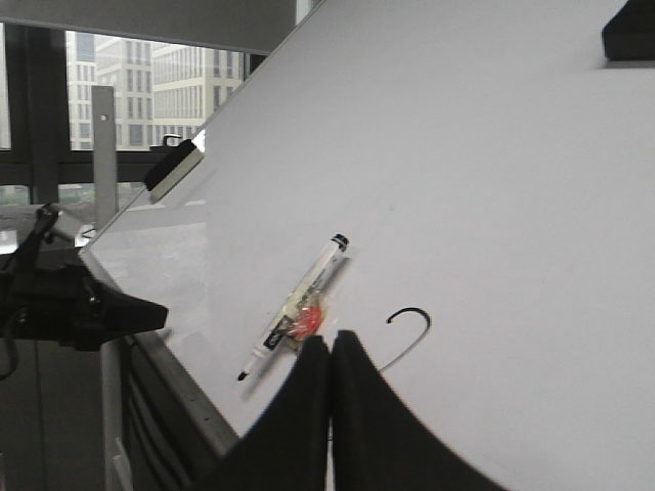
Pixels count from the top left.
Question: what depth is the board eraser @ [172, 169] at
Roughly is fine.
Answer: 856 millimeters.

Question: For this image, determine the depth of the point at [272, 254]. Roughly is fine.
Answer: 513 millimeters.

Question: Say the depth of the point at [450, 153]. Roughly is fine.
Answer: 435 millimeters.

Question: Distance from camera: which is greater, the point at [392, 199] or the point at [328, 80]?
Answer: The point at [328, 80].

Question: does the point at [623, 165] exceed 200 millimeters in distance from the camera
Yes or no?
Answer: Yes.

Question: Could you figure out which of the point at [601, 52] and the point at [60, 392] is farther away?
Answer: The point at [60, 392].

